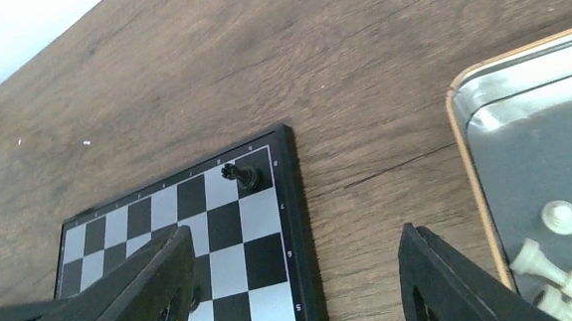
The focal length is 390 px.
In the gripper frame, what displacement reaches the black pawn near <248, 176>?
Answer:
33 millimetres to the left, 88 millimetres down, 160 millimetres forward
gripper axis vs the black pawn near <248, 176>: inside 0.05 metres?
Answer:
No
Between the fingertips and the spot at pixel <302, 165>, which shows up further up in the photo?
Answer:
The spot at pixel <302, 165>
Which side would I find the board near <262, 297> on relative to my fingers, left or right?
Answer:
Left
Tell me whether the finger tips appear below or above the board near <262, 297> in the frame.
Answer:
Above
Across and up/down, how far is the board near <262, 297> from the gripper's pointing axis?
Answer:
21 millimetres to the left, 144 millimetres down
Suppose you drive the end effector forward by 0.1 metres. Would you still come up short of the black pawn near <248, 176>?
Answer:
Yes
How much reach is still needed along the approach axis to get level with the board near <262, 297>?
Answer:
103 millimetres
